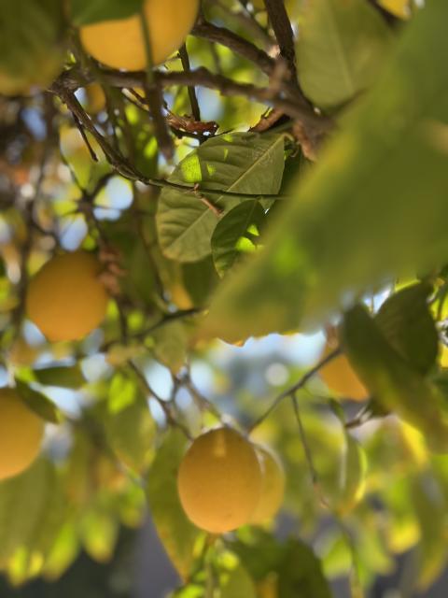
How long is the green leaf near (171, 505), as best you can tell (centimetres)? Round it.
The estimate for the length of the green leaf near (171, 505) is 11 cm.

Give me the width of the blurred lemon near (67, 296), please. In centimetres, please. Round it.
The width across the blurred lemon near (67, 296) works out to 6 cm.

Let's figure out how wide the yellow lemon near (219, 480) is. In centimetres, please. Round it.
To grasp the yellow lemon near (219, 480), the gripper must open about 6 cm.

